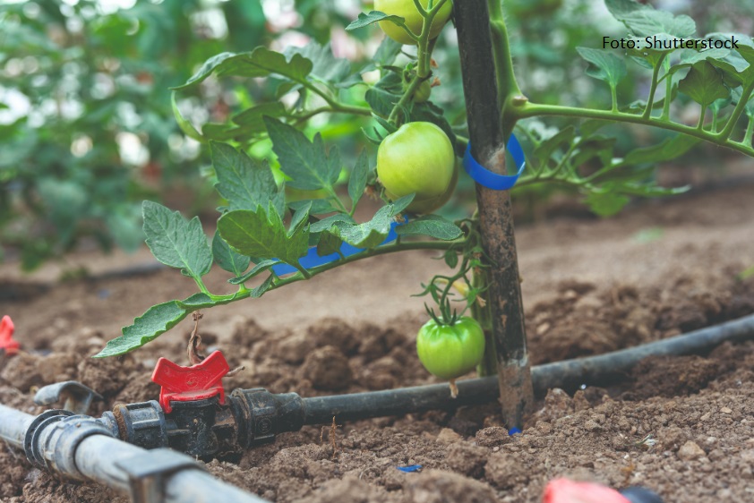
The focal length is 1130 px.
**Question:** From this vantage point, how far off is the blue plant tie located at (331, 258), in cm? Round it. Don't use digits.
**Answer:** seventy-one centimetres

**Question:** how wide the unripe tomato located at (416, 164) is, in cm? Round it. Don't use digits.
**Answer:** five centimetres

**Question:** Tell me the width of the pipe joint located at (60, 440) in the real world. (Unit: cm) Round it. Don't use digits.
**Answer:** four centimetres

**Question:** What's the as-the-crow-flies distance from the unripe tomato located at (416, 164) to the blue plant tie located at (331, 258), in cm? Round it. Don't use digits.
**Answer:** nine centimetres

